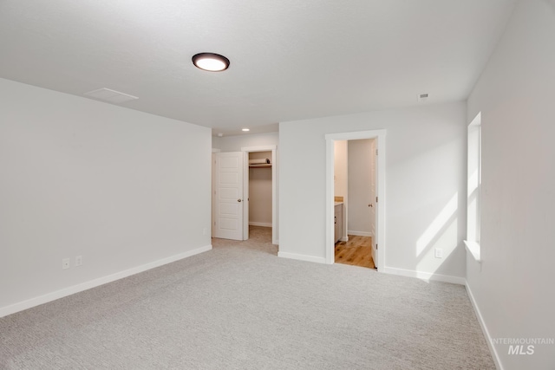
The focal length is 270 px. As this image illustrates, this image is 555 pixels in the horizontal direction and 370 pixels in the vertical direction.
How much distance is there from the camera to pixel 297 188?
4723 mm

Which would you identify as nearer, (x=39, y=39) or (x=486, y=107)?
(x=39, y=39)

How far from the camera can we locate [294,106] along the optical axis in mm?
3791

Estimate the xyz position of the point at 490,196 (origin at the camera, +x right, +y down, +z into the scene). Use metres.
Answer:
(1.79, 0.09, 2.23)

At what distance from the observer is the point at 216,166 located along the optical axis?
21.2ft

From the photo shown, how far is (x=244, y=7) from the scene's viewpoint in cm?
162

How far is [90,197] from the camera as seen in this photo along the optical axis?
11.5 feet

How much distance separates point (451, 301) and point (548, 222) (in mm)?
2253

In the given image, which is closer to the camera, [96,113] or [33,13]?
[33,13]

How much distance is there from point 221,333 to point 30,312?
2132mm

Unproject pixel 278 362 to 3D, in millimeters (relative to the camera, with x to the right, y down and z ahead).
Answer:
(10, 1356, 2025)

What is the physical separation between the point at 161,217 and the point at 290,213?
7.22ft

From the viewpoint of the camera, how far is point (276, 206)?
5855mm

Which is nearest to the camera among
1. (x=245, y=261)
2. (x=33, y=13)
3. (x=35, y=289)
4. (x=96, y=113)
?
(x=33, y=13)

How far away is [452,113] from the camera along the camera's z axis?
3.61 metres

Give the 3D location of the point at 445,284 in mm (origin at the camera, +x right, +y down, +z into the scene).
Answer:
(2241, 1332, 3545)

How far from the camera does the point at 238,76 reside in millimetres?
2703

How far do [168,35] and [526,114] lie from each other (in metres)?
2.33

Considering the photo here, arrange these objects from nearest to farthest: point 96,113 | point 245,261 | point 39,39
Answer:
point 39,39 < point 96,113 < point 245,261

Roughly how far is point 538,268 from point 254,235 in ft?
19.3

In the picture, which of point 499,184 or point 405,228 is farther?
point 405,228

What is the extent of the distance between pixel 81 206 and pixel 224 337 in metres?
2.54

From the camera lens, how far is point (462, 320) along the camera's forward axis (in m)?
2.62
